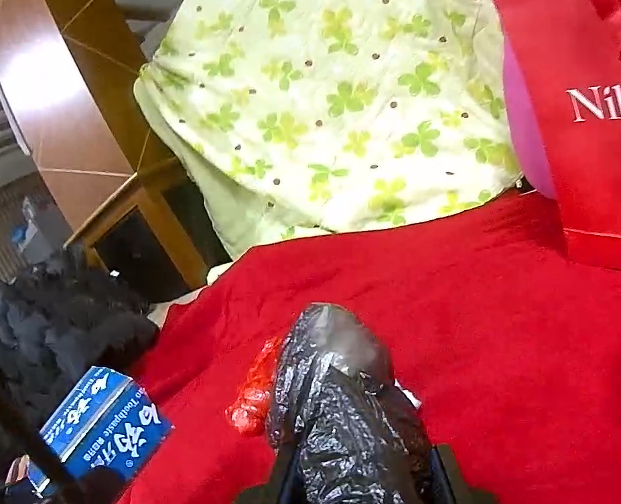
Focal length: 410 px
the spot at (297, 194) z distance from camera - 101.1 cm
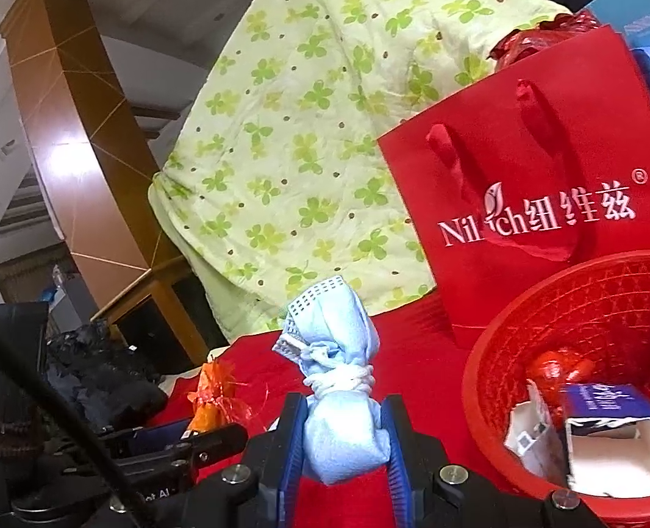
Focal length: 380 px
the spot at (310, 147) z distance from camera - 119.0 cm
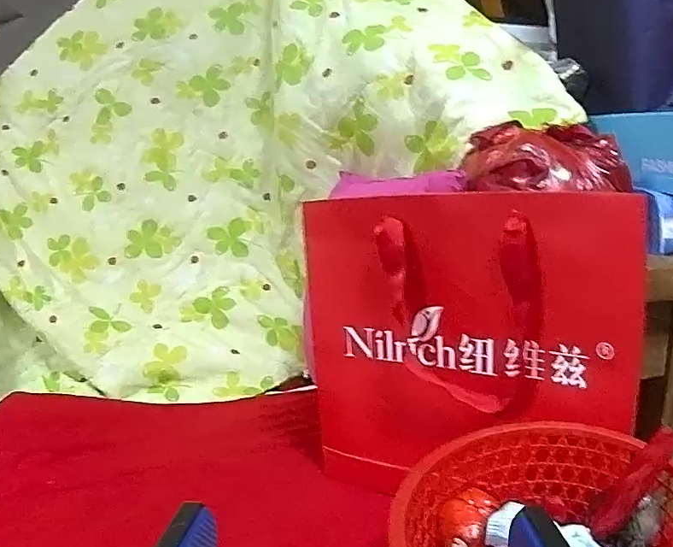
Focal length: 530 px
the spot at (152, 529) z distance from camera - 54.6 cm
